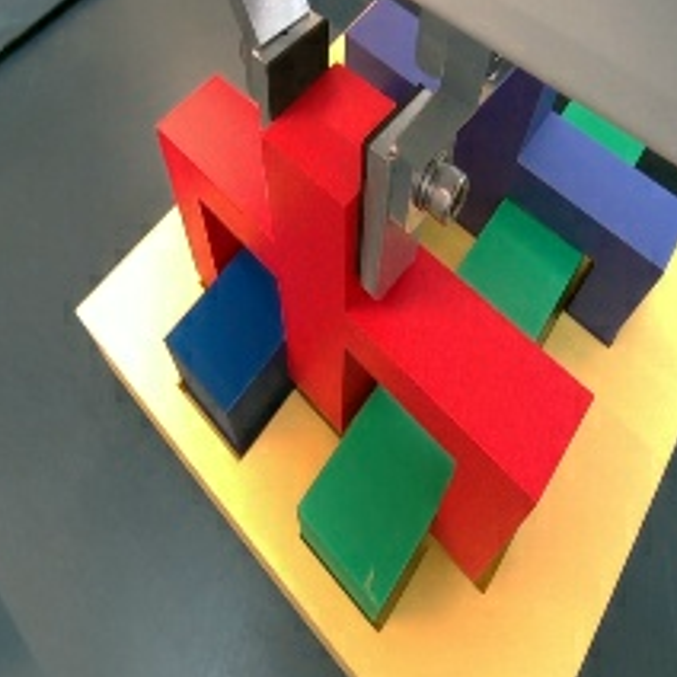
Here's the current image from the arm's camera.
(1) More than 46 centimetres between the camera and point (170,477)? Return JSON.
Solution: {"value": false}
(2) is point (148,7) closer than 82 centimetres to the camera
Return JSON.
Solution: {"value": true}
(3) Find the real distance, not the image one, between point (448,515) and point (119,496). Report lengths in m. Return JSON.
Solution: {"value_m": 0.169}
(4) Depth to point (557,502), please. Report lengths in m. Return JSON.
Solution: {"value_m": 0.201}
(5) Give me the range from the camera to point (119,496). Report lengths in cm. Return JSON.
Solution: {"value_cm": 25.0}
